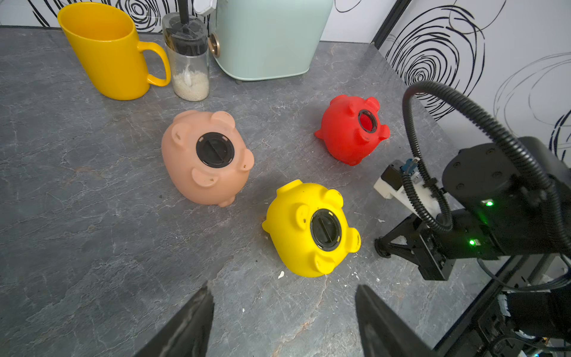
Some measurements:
Question: What is the Euclidean distance from the gripper fingertips to the yellow piggy bank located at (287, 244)? Tell me briefly.
Answer: 13.9cm.

